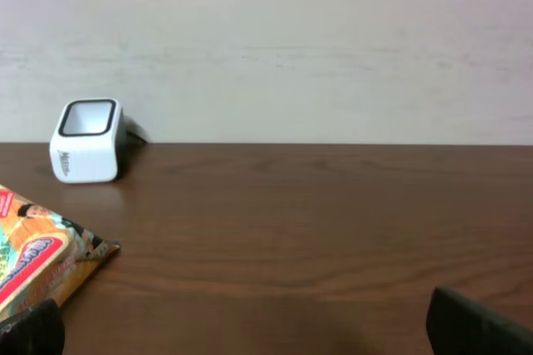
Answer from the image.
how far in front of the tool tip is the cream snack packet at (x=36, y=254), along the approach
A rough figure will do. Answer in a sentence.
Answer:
The along-axis distance from the fingertips to the cream snack packet at (x=36, y=254) works out to 17cm.
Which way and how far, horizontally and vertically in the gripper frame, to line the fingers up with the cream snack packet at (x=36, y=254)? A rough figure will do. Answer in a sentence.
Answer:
The in-plane displacement from the gripper axis to the cream snack packet at (x=36, y=254) amounts to 16cm left and 9cm down.
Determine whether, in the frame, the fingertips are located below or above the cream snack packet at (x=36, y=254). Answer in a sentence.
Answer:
The fingertips appear below the cream snack packet at (x=36, y=254) in the frame.
